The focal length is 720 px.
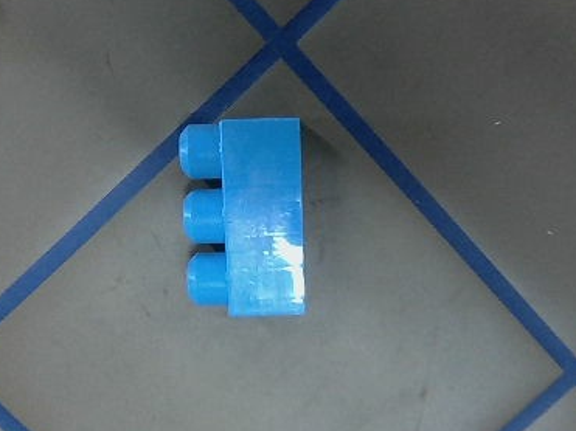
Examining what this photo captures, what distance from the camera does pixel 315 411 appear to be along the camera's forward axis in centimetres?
38.8

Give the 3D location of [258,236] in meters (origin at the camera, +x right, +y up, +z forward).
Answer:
(-0.014, -0.010, 0.341)

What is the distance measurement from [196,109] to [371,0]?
103mm

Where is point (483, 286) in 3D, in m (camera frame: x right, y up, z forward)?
(0.105, -0.038, 0.382)

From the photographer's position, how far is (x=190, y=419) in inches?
15.20

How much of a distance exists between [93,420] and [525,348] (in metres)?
0.23

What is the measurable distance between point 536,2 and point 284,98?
0.14 meters

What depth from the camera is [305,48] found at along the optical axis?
36.2 cm

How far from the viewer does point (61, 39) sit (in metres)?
0.36

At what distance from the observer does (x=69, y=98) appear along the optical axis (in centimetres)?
36.2

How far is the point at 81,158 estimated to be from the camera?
36.6 centimetres

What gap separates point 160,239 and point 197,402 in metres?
0.09

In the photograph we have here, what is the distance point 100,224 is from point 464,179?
190 mm

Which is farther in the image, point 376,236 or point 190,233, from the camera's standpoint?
point 376,236

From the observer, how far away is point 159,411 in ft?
1.26

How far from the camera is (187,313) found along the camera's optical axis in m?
0.38

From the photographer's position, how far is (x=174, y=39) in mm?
360

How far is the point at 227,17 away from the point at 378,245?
139 mm

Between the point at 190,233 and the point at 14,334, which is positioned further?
the point at 14,334

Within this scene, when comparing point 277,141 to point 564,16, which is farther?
point 564,16

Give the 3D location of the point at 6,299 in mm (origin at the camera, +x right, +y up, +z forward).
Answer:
(-145, -44, 373)
